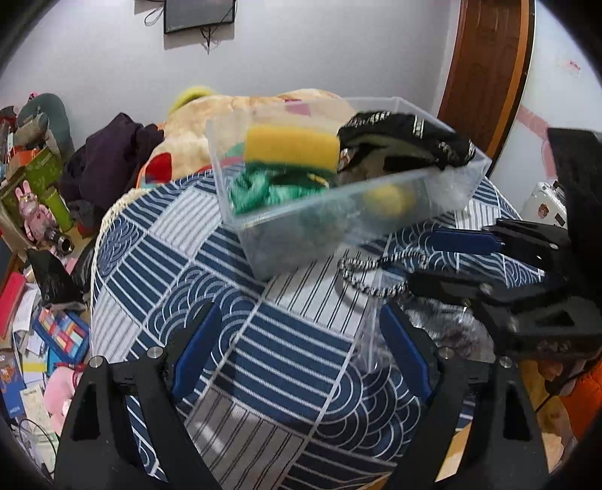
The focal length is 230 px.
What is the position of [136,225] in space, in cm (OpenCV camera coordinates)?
(-18.6, -2.1, 21.1)

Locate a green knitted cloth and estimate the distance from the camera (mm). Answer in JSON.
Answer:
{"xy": [260, 189], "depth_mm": 124}

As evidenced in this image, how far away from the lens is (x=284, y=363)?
0.138m

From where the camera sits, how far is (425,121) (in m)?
0.140

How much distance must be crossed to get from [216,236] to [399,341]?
17.0 centimetres

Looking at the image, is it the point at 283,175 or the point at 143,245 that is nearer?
the point at 283,175

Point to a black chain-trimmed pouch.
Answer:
(406, 140)

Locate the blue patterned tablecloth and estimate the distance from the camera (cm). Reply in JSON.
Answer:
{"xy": [263, 339], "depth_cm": 14.8}

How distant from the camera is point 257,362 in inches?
5.43

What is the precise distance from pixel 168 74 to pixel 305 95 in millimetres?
946

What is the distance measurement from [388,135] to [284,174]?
89 mm

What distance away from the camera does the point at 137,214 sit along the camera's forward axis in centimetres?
22.3

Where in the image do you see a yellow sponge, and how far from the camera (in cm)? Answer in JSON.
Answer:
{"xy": [292, 145], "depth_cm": 13.9}

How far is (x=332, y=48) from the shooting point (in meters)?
1.142

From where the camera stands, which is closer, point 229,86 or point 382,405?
point 382,405

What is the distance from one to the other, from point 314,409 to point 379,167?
205mm

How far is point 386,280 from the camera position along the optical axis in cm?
17.5

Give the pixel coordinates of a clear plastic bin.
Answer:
[444,189]

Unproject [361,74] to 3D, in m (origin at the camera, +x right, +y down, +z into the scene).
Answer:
(0.447, -1.269, 1.358)

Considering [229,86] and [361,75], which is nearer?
[229,86]

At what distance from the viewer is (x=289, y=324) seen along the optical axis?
155mm

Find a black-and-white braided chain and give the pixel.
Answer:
(373,275)

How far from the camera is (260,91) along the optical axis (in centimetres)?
125.2
